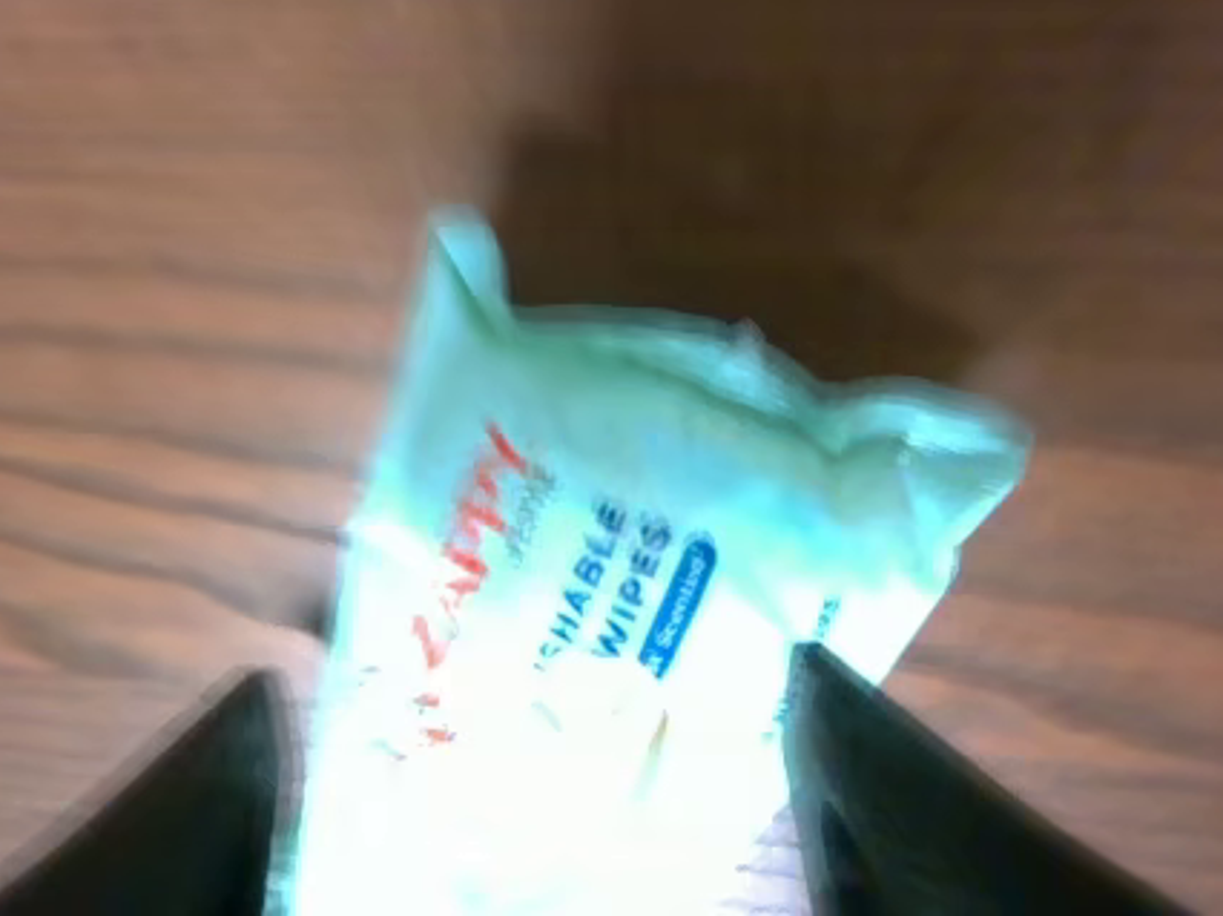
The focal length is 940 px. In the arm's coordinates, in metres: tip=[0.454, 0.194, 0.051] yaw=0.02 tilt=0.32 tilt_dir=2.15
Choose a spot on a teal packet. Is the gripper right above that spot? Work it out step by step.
Teal packet: at (650, 512)
Where the gripper would land: (539, 654)
Offset right in the picture: about 0.013 m
Offset up in the picture: about 0.018 m
Picture right, in the arm's axes = (cos(yaw), sin(yaw)) = (cos(0.02), sin(0.02)) = (1.000, 0.020)
Picture up, in the arm's axes = (-sin(yaw), cos(yaw)) = (-0.020, 1.000)
Move = offset right * picture right + offset up * picture up = 0.013 * (1.000, 0.020) + 0.018 * (-0.020, 1.000) = (0.013, 0.018) m
Goal = tip + move = (0.454, 0.194) + (0.013, 0.018) = (0.467, 0.212) m
Distance to move = sqrt(0.013^2 + 0.018^2) = 0.022 m
Lined up (within 0.02 m)? 0.022 >= 0.02, so no
